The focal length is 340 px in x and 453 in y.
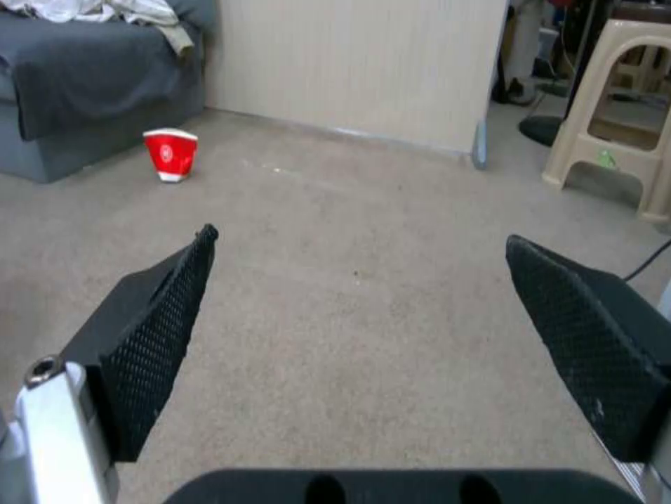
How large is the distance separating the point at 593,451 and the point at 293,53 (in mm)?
1309

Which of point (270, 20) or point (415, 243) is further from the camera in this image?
point (270, 20)

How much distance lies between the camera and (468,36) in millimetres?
1205

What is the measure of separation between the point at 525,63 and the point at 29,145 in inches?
90.70

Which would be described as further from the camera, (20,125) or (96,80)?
(96,80)

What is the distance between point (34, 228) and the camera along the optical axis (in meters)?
0.770

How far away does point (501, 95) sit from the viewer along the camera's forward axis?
207.2 cm

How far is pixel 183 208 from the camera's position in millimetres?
879

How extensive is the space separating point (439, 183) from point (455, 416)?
732mm

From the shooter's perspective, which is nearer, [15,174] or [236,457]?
[236,457]

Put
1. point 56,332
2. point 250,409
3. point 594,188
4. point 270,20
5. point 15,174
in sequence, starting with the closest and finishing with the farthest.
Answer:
point 250,409 < point 56,332 < point 15,174 < point 594,188 < point 270,20

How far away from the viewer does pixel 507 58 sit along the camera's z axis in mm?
2008

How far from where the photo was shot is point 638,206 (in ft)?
3.658

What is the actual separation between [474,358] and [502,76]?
6.210ft

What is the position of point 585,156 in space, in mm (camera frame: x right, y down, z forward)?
(802, -230, 1092)

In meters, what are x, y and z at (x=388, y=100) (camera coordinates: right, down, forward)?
(0.206, -0.444, 1.340)

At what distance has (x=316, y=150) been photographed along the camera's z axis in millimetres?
1239

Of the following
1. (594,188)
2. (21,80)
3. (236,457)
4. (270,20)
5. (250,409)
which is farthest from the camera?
(270,20)

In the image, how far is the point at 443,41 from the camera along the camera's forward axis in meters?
1.227

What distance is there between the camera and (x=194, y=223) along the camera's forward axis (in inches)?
32.77

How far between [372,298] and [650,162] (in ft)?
3.153

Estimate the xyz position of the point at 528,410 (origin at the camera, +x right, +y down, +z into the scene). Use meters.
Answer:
(0.279, 0.172, 0.494)

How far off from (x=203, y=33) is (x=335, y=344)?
1.272 metres
